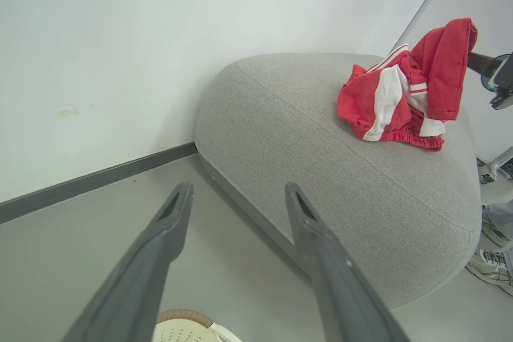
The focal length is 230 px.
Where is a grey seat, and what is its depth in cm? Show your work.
Location: (312, 156)
Opposite edges: (210, 83), (476, 246)
Size in pixels = √((476 − 210)² + (246 − 83)²) = 312 px
Actual size ≈ 52.7 cm
Depth = focal length × actual size / size in pixels = 230 × 52.7 / 312 = 38.8 cm
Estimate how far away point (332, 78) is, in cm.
46.6
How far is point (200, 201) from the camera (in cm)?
60.0
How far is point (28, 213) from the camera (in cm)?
44.1
